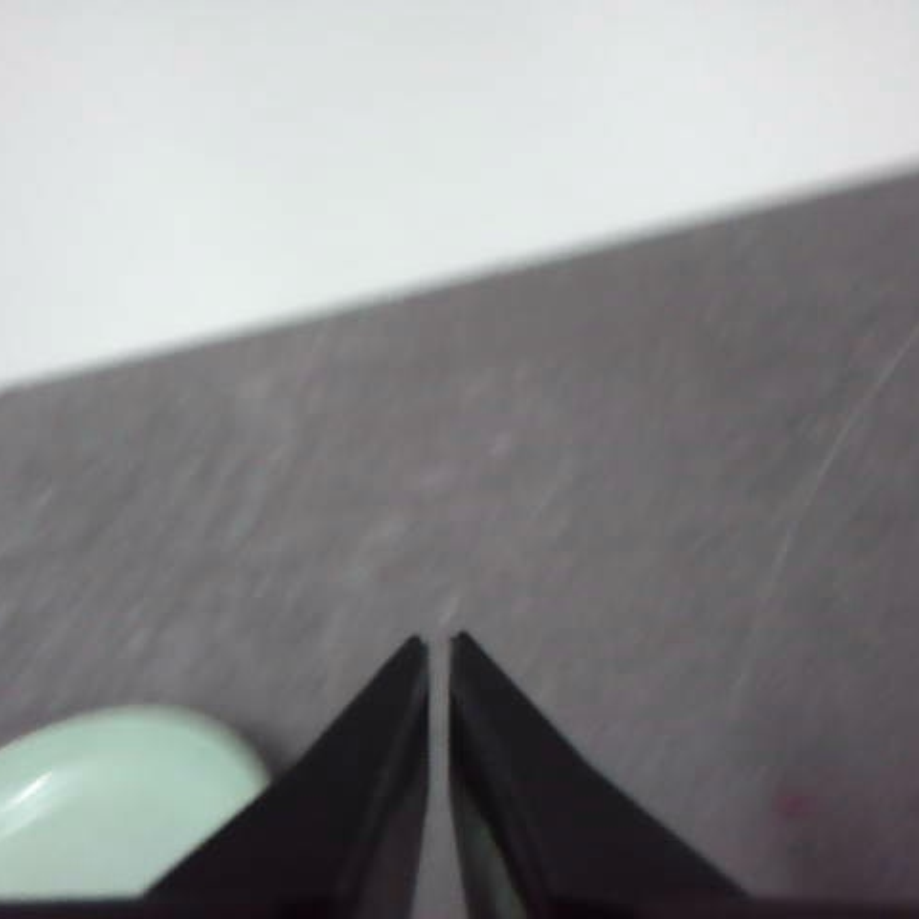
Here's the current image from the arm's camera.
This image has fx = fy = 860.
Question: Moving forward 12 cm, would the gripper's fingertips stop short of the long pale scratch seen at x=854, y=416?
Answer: Yes

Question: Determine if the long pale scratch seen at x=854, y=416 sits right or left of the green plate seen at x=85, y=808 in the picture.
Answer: Right

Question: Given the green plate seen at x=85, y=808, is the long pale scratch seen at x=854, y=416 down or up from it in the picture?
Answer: Up

